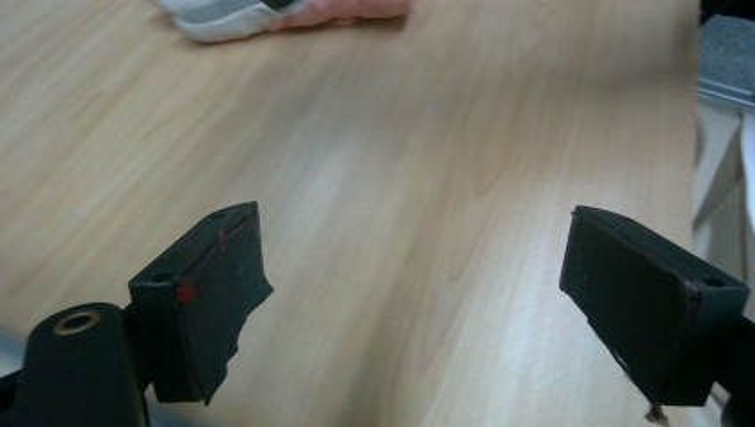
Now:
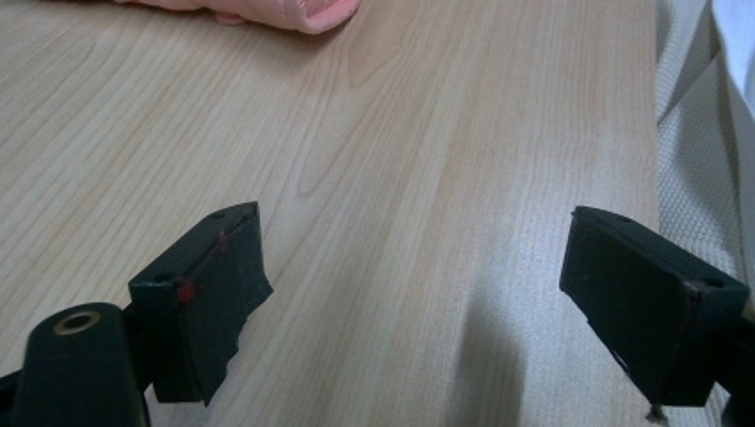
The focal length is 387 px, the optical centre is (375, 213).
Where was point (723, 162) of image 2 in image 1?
[739, 260]
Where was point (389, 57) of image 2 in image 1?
[501, 169]
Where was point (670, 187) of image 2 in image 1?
hidden
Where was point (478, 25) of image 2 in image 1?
[564, 145]
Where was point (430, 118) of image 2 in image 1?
[534, 221]
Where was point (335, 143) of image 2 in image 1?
[471, 237]
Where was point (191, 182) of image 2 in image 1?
[377, 260]
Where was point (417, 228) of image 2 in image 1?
[531, 304]
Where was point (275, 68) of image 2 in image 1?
[421, 173]
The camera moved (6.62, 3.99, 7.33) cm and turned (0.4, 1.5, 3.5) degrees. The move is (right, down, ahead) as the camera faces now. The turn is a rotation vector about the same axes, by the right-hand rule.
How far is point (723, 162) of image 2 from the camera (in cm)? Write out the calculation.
In image 1: (739, 260)
Lens distortion: small
Without the rotation = (739, 260) rotated by (-0.4, -1.5, -3.5) degrees = (723, 240)
Parallax in y = 240 - 162 = 78 px
Pixels from centre = 240 - 213 = 27 px
Depth = (focal length * move down - pixels from centre * move ahead) / parallax = (387 * 3.99 - 27 * 7.33) / 78 = (1544.13 - 197.91) / 78 = 1346.22 / 78 = 17.3 cm
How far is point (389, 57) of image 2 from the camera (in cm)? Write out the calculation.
In image 1: (501, 169)
Lens distortion: small
Without the rotation = (501, 169) rotated by (-0.4, -1.5, -3.5) degrees = (487, 165)
Parallax in y = 165 - 57 = 108 px
Pixels from centre = 165 - 213 = -48 px
Depth = (focal length * move down - pixels from centre * move ahead) / parallax = (387 * 3.99 - (-48) * 7.33) / 108 = (1544.13 - (-351.84)) / 108 = 1895.97 / 108 = 17.6 cm
